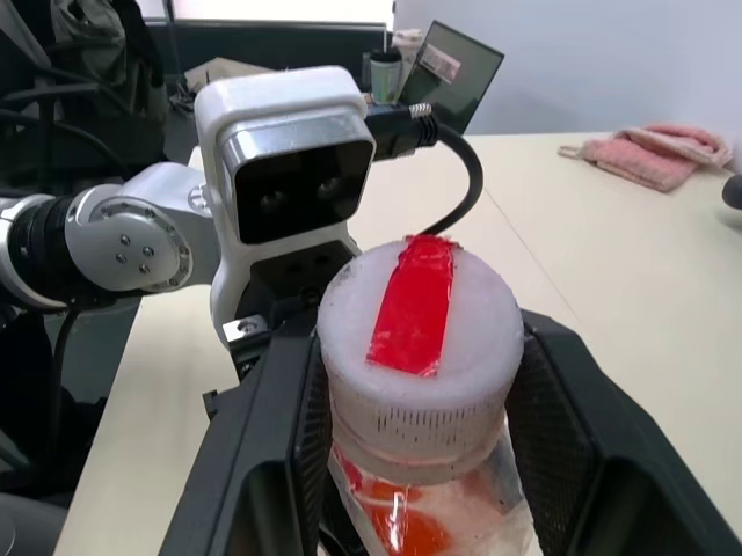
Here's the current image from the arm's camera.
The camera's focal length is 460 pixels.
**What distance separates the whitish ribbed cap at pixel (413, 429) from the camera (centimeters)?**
Roughly 7 cm

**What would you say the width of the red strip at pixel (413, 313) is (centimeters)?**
Roughly 1 cm

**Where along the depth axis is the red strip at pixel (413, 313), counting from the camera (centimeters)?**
Roughly 8 cm

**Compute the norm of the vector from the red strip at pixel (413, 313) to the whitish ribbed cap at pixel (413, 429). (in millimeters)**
Roughly 19 mm

